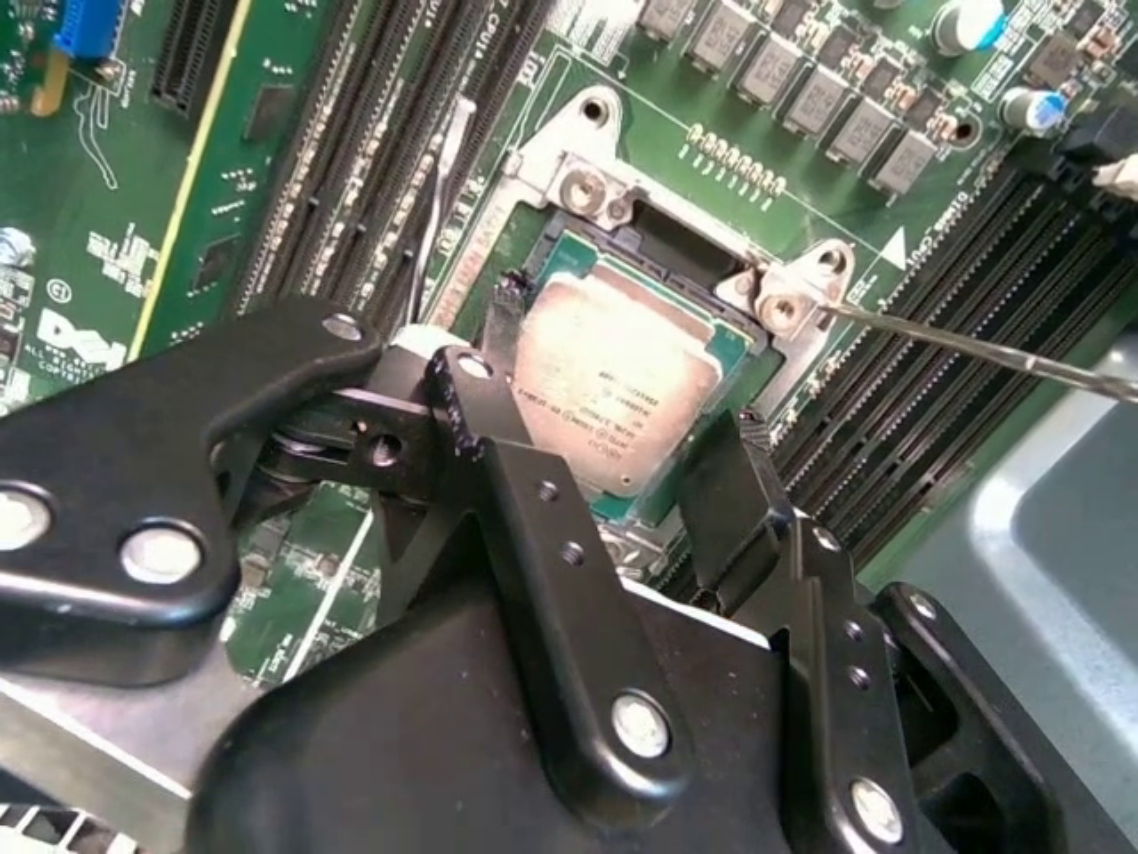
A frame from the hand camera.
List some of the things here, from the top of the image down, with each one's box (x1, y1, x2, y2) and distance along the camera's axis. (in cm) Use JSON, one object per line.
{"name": "green computer motherboard", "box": [0, 0, 1138, 683], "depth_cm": 13.9}
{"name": "black RAM slot", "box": [151, 0, 236, 121], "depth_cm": 11.9}
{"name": "black RAM slot", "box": [368, 0, 557, 334], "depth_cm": 12.9}
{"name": "black RAM slot", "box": [281, 0, 418, 295], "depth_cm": 12.9}
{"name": "black RAM slot", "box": [233, 0, 363, 313], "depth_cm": 13.2}
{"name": "black RAM slot", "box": [325, 2, 485, 306], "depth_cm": 13.2}
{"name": "silver capacitor", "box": [999, 87, 1067, 135], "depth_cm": 12.2}
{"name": "black RAM slot", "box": [775, 141, 1138, 562], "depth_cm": 14.0}

